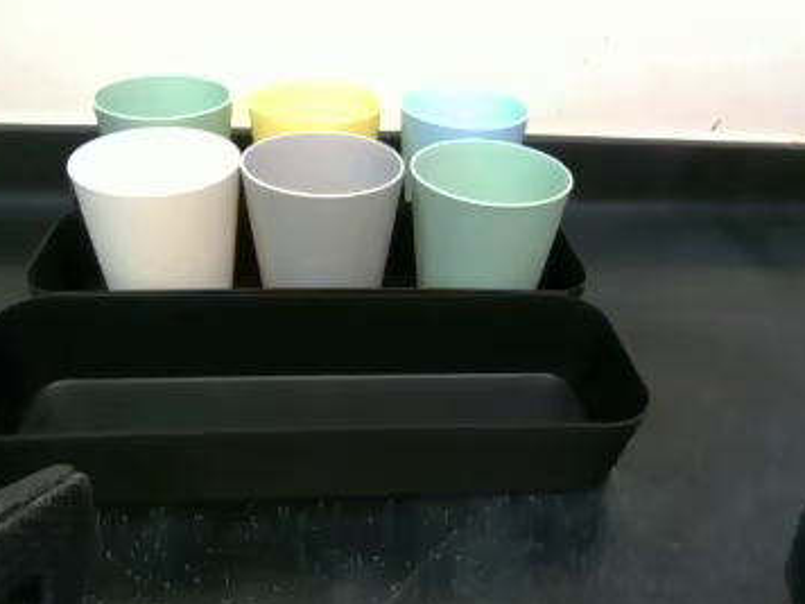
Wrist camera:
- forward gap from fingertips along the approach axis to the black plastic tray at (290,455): 13.6 cm.
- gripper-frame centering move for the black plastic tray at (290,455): Left 5.0 cm, down 9.2 cm.
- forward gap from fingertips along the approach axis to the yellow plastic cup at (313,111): 34.4 cm.
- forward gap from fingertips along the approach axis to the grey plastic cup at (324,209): 23.3 cm.
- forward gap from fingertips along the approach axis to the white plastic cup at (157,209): 21.9 cm.
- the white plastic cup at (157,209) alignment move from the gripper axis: Left 12.0 cm, down 3.1 cm.
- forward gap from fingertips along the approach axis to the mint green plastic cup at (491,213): 23.7 cm.
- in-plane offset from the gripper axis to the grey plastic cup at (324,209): Left 5.0 cm, down 3.4 cm.
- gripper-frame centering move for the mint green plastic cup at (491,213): Right 2.3 cm, down 3.6 cm.
